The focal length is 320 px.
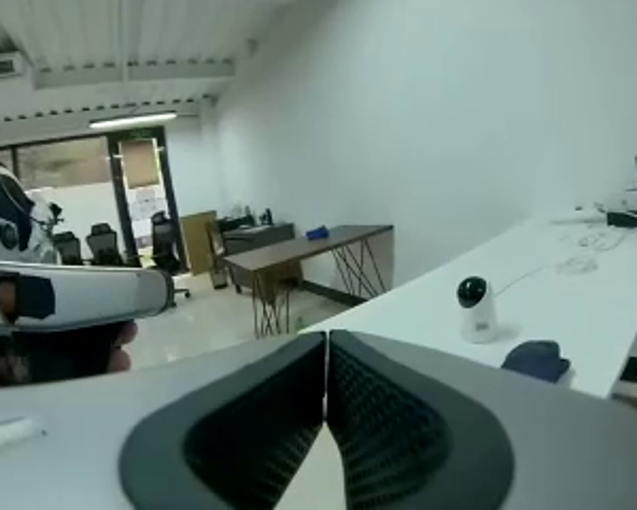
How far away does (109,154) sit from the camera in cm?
401.1

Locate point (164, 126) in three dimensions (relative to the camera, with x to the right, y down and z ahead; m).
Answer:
(-2.315, -1.805, 4.236)

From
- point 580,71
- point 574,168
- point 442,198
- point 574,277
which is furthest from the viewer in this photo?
point 442,198

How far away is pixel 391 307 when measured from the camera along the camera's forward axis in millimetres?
801

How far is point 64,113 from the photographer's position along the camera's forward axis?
3.524m

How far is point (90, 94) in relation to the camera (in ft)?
10.562

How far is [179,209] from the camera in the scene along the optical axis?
455.3 cm

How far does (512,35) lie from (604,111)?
0.499m

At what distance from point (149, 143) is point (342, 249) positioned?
357.4cm

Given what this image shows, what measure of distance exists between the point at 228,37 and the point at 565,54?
3.182 metres

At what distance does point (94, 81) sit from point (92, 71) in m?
0.128

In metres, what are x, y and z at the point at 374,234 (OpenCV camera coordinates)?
(0.350, -0.120, 1.991)

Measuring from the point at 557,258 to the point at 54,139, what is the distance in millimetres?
5428

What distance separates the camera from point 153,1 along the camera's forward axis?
76.17 inches

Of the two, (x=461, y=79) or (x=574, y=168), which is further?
(x=461, y=79)

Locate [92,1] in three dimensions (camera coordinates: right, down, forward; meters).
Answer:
(-1.839, -1.855, 1.704)

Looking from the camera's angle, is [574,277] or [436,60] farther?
[436,60]

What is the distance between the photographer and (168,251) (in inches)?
150.76

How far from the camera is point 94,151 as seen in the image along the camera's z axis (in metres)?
3.919

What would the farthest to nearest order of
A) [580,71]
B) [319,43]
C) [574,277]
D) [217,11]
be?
[217,11]
[319,43]
[580,71]
[574,277]

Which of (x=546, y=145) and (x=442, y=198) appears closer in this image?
(x=546, y=145)

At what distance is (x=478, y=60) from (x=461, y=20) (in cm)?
22.3

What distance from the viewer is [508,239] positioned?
41.64 inches
